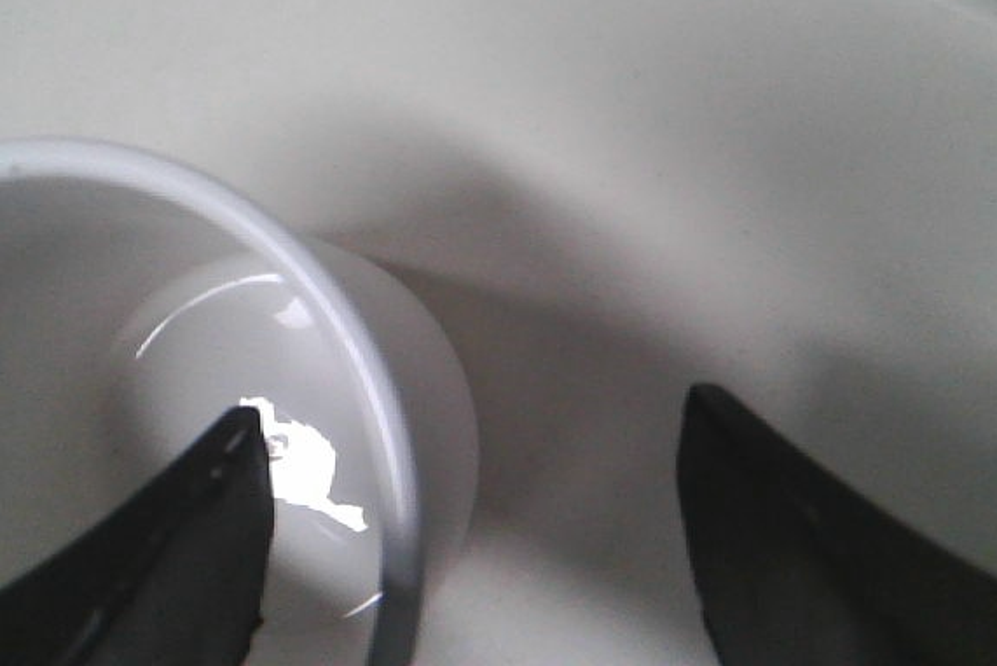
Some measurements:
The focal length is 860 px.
[request] Verify: TCP axis passes within 0.81 in of the plate located at (611, 39). True or false?
[reply] false
[request] Is the mug located at (334, 299) on the left or right of the gripper as seen in the photo?
[reply] The mug located at (334, 299) lies to the gripper's left.
[request] How far forward until the jaws are level with the plate located at (611, 39)? [inches]
[reply] Along the tool axis, the plate located at (611, 39) sits beyond the tool tip by 3.4 in.
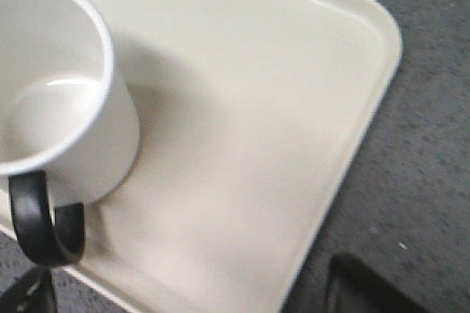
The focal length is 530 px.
[request] Is the empty mug located at (23, 87) on the left or right of the gripper as seen in the photo?
[reply] The empty mug located at (23, 87) lies to the gripper's left.
[request] How far forward until the jaws are level with the empty mug located at (23, 87)? [inches]
[reply] Along the tool axis, the empty mug located at (23, 87) sits beyond the tool tip by 8.6 in.
